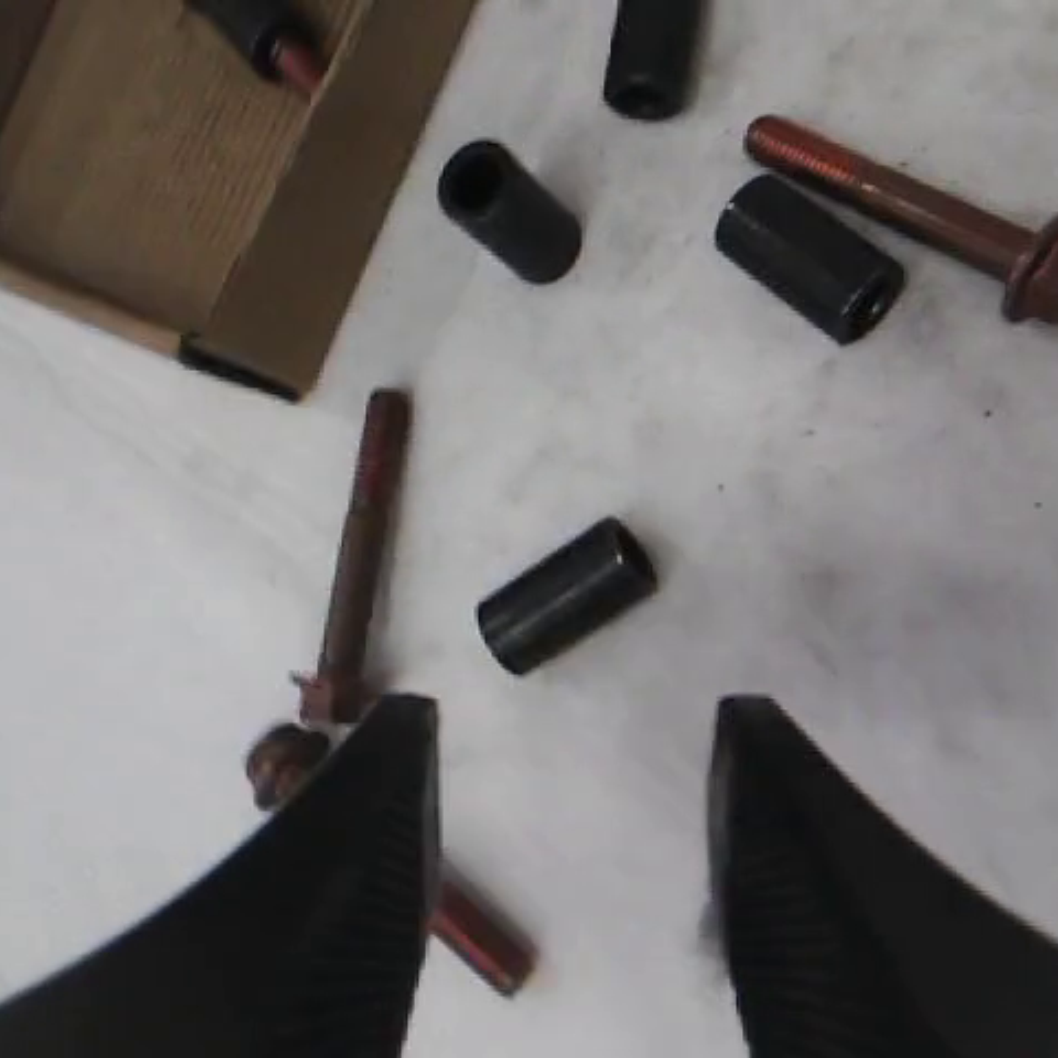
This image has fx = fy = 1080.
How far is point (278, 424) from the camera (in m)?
0.27
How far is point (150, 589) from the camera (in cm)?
27.8
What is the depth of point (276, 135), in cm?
28.3
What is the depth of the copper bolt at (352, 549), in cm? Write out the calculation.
True size ≈ 7.4 cm
Edges: (324, 720), (378, 392)
Apparent size = sqrt((378 - 324)^2 + (720 - 392)^2) = 332 px
Distance = focal length * true size / apparent size = 1080 * 7.4 / 332 = 24.1 cm
